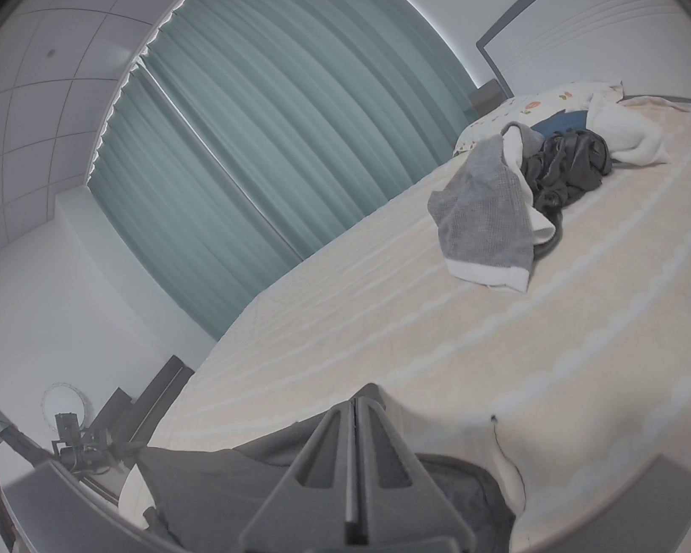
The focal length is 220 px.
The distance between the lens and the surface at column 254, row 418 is 0.31 m.
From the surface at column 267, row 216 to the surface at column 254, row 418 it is 1.54 m.
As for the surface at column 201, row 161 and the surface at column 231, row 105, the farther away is the surface at column 201, row 161.
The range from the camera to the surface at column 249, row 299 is 2.00 m.
